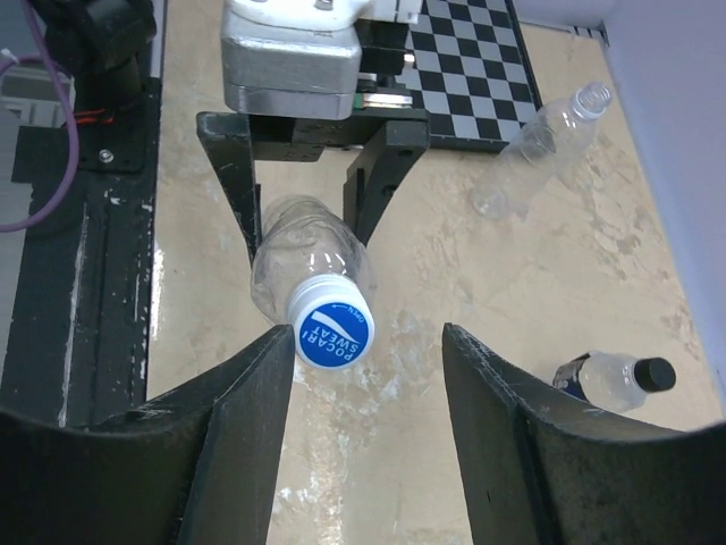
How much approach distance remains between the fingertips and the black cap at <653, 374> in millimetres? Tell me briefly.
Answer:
Roughly 101 millimeters.
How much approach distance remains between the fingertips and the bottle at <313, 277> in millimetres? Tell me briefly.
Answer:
Roughly 26 millimeters.
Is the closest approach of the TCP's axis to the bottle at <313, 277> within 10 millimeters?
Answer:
No
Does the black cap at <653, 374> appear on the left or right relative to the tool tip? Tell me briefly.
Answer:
I'm going with right.
